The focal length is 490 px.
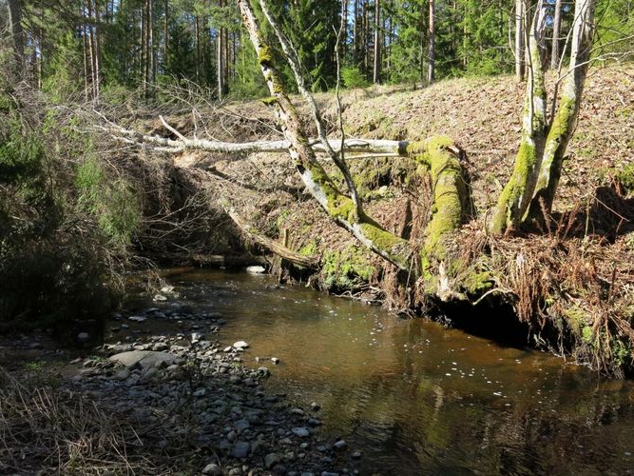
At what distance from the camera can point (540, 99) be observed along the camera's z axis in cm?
734

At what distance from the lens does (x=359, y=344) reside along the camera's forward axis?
7.29 m

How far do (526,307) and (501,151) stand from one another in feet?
15.2

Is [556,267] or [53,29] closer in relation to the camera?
[556,267]

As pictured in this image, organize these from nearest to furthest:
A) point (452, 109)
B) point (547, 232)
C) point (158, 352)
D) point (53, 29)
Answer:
point (158, 352) → point (547, 232) → point (452, 109) → point (53, 29)

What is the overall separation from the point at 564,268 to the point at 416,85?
12472mm

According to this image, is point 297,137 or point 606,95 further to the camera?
point 606,95

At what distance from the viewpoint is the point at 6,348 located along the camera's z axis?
5.89 m

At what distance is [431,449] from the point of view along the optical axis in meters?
4.43

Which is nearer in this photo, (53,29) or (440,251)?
(440,251)

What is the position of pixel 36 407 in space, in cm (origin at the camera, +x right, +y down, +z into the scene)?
(-220, 133, 381)

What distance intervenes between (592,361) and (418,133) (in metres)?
7.64

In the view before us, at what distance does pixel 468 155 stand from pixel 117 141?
8.55 metres

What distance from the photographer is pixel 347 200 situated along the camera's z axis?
8767 mm

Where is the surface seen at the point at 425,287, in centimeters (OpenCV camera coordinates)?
(176, 80, 791)

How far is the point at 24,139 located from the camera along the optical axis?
6.69m

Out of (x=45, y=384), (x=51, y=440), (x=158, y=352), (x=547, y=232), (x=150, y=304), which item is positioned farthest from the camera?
(x=150, y=304)

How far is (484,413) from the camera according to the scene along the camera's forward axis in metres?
5.17

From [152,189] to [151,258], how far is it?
5.81 ft

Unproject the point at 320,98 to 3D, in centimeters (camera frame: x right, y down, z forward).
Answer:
(14, -508, 1773)

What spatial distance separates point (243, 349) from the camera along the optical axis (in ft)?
22.5

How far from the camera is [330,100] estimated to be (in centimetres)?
1731

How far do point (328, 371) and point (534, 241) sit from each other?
363 centimetres
